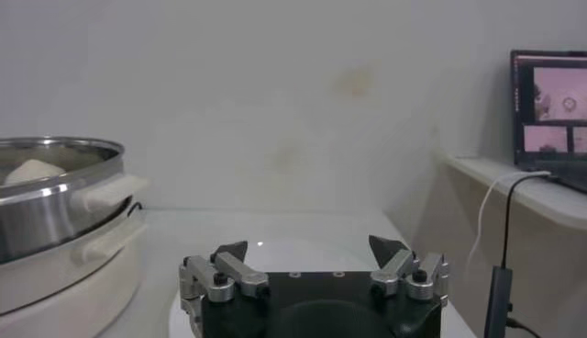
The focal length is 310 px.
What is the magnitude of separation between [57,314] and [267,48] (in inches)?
22.41

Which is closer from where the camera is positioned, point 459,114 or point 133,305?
point 133,305

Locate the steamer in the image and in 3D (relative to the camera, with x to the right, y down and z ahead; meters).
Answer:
[56,220], at (-0.250, 0.050, 0.313)

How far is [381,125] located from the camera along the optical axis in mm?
711

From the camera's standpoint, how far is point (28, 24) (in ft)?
2.10

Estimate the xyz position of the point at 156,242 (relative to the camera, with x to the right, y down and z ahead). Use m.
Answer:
(-0.279, 0.138, 0.602)

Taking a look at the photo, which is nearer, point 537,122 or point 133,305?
point 133,305

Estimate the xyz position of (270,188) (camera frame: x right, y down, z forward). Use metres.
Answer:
(-0.065, 0.039, 0.741)

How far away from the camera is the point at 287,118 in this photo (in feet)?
2.29

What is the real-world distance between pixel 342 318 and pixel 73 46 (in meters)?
0.80

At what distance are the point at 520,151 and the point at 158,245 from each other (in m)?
0.78

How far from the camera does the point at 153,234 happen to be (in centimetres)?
62.9

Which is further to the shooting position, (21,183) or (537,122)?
(537,122)

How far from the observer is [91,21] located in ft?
2.10

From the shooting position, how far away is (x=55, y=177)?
1.018 ft

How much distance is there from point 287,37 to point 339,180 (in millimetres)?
346

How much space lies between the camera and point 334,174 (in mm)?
739

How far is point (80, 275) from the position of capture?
1.130 feet
